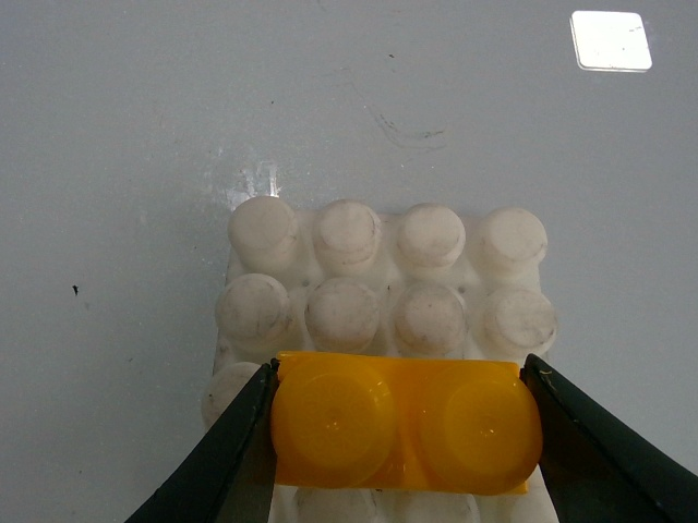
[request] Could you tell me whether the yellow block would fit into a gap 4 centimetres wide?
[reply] yep
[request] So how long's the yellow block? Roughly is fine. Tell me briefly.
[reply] Somewhere around 5 centimetres.
